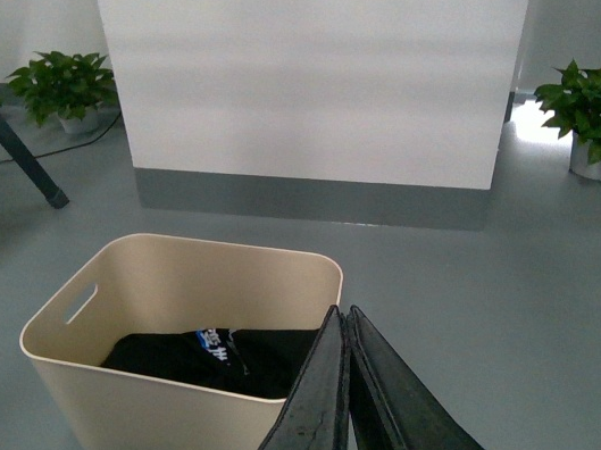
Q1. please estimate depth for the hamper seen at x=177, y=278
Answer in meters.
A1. 0.716 meters

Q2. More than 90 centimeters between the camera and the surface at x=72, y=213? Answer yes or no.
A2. Yes

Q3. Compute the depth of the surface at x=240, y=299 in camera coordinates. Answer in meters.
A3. 0.716 meters

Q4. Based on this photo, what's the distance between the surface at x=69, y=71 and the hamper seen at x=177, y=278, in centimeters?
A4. 117.2 centimeters

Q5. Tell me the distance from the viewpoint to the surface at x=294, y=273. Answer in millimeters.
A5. 666 millimeters

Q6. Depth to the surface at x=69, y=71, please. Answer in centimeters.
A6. 151.8 centimeters

